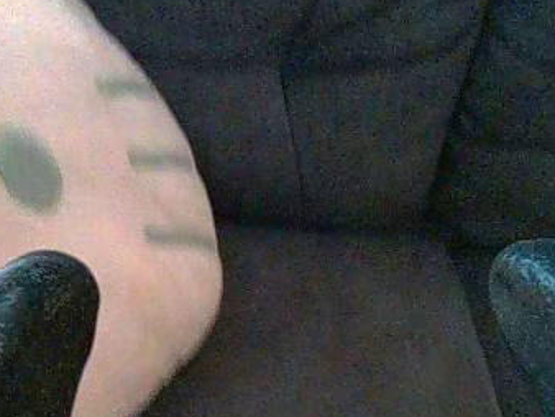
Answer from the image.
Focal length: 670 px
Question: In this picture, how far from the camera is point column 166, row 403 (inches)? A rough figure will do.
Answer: 15

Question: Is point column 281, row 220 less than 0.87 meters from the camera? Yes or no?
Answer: yes

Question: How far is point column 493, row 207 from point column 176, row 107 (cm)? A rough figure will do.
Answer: 27

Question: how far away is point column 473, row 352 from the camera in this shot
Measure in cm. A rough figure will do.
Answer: 50

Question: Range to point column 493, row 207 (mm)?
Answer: 563

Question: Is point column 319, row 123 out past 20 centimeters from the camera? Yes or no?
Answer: yes

